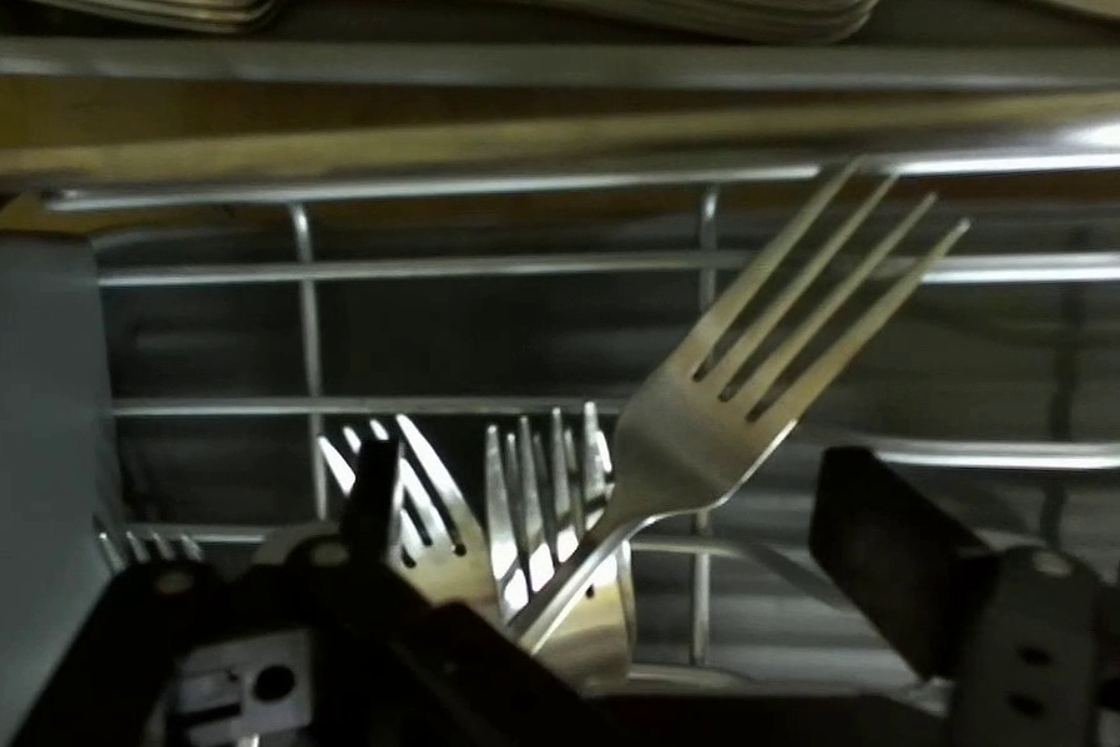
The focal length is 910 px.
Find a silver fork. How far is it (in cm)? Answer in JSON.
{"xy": [705, 423], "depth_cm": 18.0}
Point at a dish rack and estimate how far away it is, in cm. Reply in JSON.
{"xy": [460, 292], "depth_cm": 20.7}
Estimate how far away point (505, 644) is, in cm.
9.4
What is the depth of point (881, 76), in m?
0.187
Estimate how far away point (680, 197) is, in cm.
19.1
